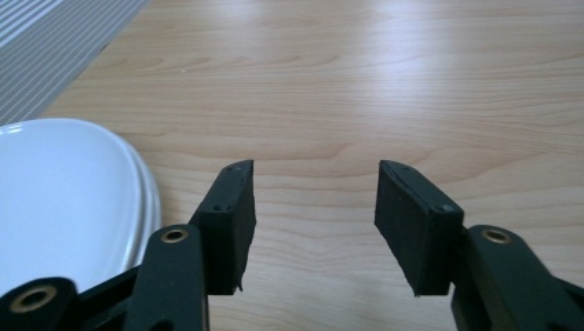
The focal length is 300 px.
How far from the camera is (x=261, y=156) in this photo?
7.71 inches

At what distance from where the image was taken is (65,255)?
0.538 ft

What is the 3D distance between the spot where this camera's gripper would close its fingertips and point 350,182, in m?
0.067

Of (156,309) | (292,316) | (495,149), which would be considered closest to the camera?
(156,309)

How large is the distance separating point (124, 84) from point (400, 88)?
0.781ft

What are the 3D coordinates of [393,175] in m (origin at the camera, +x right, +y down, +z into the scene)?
(0.030, 0.003, 0.089)

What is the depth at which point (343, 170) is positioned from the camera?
0.592ft

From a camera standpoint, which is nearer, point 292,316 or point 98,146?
point 292,316

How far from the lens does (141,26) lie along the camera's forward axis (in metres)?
0.338

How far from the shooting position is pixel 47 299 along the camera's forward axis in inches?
2.04

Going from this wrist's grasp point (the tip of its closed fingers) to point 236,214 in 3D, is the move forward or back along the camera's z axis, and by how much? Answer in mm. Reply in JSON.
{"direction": "back", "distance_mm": 37}

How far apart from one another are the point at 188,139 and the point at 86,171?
66 millimetres

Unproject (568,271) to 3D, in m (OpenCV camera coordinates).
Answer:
(0.122, 0.047, 0.131)

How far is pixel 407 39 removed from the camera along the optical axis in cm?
25.2

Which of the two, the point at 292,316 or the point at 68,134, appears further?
the point at 68,134

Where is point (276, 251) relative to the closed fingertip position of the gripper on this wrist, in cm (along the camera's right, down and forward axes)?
(-1.7, 3.8, 4.3)

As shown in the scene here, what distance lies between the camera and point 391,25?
0.879ft

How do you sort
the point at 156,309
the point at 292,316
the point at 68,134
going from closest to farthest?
1. the point at 156,309
2. the point at 292,316
3. the point at 68,134

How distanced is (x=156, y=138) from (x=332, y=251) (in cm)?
15.3

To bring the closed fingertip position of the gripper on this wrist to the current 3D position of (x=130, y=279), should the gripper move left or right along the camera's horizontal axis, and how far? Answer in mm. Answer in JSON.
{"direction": "left", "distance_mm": 44}

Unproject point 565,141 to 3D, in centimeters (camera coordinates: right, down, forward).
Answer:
(15.7, -1.4, 17.0)

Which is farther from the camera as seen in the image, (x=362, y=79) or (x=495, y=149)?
(x=362, y=79)

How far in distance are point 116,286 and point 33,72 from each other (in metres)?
0.359

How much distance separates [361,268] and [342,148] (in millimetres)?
76

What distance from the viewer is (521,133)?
17.8cm

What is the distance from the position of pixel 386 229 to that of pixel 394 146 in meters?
0.103

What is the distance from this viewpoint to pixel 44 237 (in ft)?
0.570
